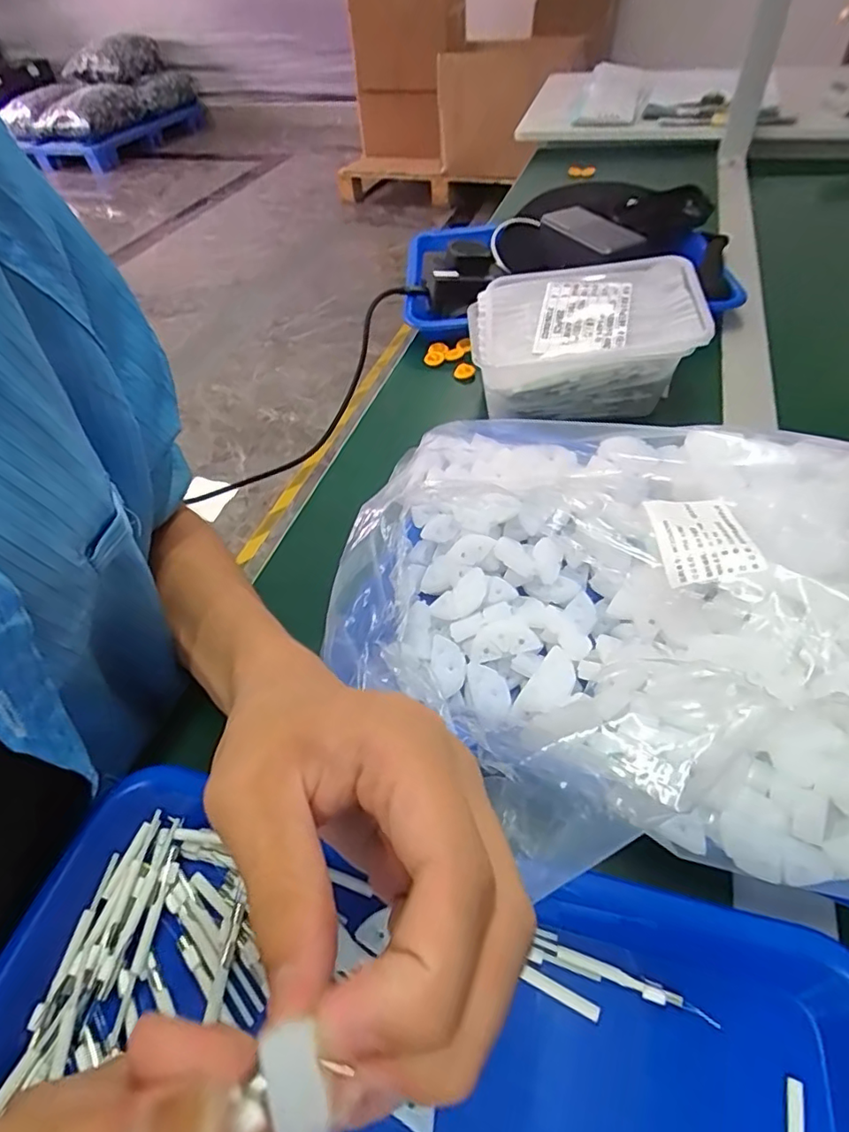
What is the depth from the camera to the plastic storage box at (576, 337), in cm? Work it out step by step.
Edges: (471, 359), (715, 328)
Real size across the view ≈ 20.8 cm
Size in pixels = √((715 - 471)² + (359 - 328)²) = 246 px
Focal length ≈ 560 px
Distance = focal length × real size / size in pixels = 560 × 20.8 / 246 = 47.3 cm
